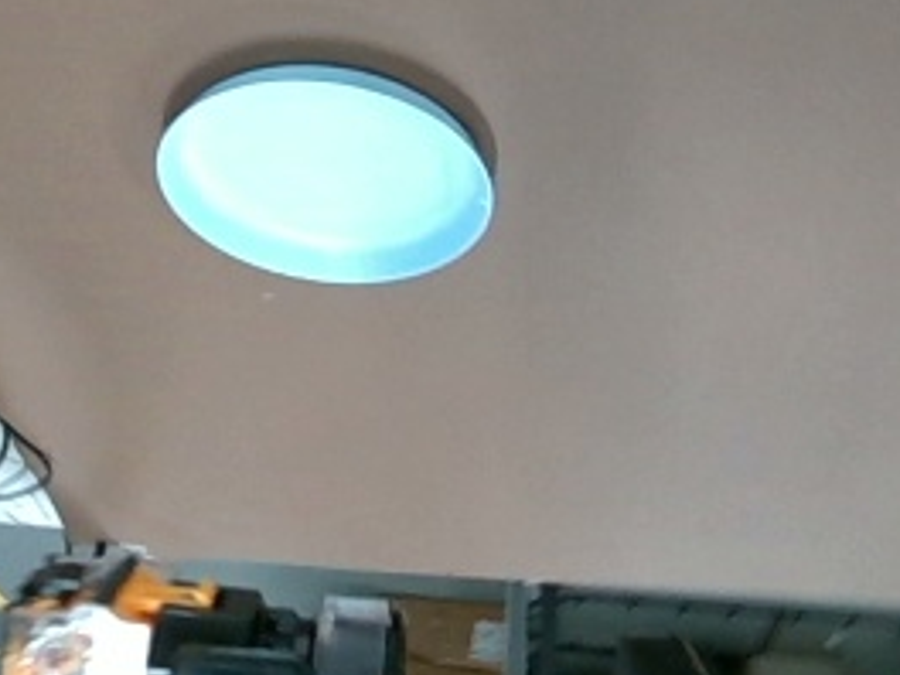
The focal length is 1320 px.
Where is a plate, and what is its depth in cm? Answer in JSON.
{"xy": [328, 178], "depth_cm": 74.4}
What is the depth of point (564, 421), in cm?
94.8
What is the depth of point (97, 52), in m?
0.687
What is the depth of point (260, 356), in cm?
92.7
